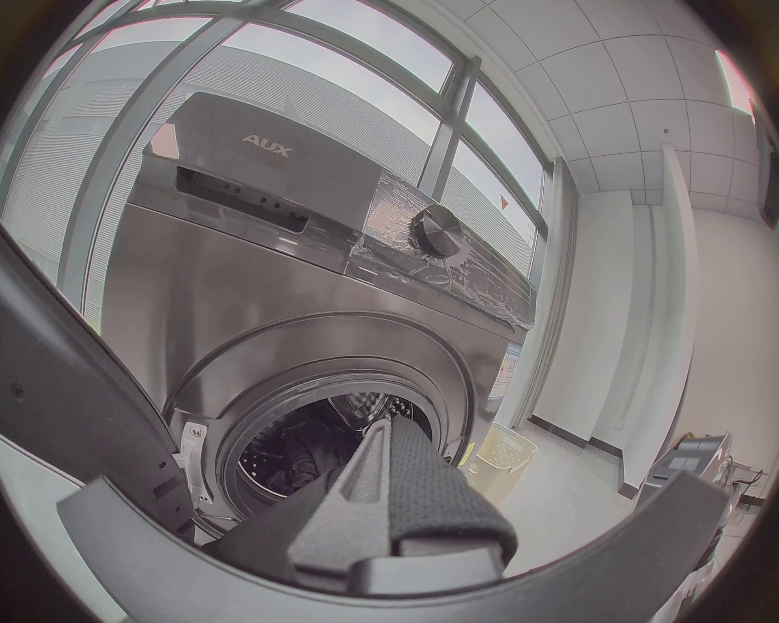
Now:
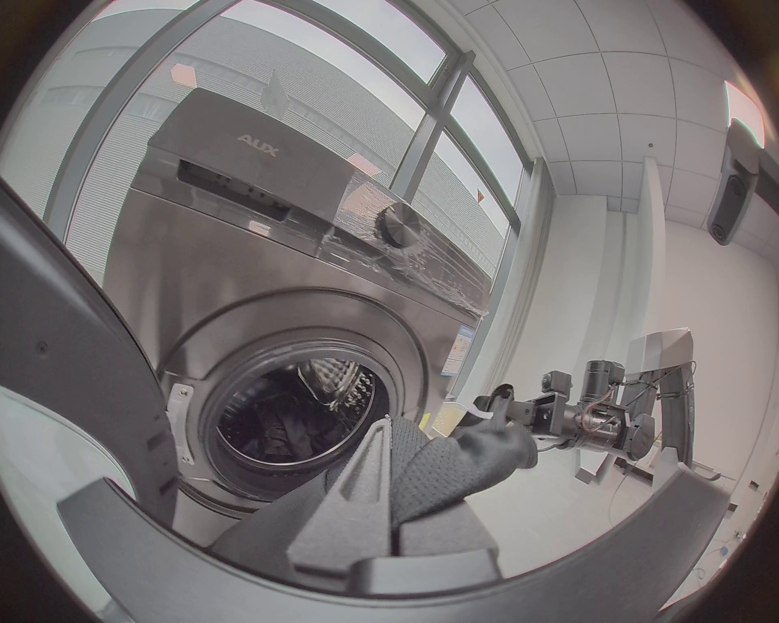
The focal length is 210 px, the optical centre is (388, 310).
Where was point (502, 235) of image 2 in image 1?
[528, 243]
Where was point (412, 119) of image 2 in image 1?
[427, 132]
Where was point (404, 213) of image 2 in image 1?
[442, 218]
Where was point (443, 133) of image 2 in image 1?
[460, 141]
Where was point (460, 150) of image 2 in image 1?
[479, 157]
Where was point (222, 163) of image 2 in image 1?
[228, 169]
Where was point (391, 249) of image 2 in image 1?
[431, 260]
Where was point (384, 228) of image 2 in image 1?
[422, 235]
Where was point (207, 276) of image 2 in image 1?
[216, 300]
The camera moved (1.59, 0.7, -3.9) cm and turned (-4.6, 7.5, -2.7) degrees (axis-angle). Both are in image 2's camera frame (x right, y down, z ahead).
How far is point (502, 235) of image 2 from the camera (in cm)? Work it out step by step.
In image 1: (528, 243)
Lens distortion: too large to triangulate
Estimated depth ~ 191.4 cm
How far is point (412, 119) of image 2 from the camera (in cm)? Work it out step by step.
In image 1: (427, 132)
Lens distortion: too large to triangulate
Estimated depth ~ 102.8 cm
